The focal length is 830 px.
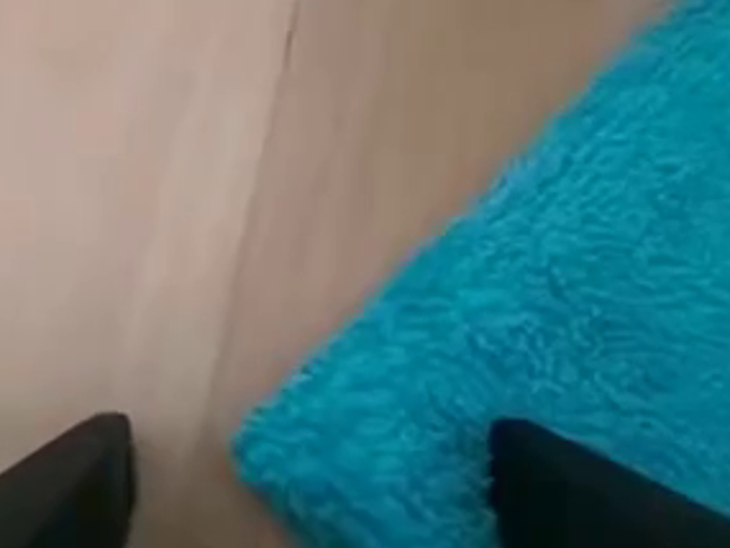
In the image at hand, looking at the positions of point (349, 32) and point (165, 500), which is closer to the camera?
point (165, 500)

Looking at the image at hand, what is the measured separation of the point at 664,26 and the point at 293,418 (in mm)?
81

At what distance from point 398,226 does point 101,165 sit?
4.2 cm

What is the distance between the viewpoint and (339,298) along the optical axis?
0.380 ft

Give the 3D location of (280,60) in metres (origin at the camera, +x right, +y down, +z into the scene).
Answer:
(-0.012, -0.031, 0.122)

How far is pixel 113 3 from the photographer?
0.117 m

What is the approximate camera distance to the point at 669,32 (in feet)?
0.440

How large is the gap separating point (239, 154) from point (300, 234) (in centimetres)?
1.4

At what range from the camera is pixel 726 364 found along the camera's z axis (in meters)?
0.122

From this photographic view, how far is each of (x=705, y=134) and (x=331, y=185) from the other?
0.180 ft

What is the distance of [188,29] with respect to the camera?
0.119m

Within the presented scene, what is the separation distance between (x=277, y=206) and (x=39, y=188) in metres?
0.032

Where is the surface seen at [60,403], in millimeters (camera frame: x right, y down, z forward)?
(-39, 17, 103)

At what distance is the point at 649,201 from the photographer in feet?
0.411

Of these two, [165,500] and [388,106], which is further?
[388,106]

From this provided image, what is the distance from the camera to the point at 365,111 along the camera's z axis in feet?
0.404

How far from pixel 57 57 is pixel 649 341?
3.55 inches

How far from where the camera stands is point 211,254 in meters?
0.113

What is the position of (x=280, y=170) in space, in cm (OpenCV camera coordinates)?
(-1.2, -1.4, 11.8)

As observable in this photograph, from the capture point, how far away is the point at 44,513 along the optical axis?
75mm
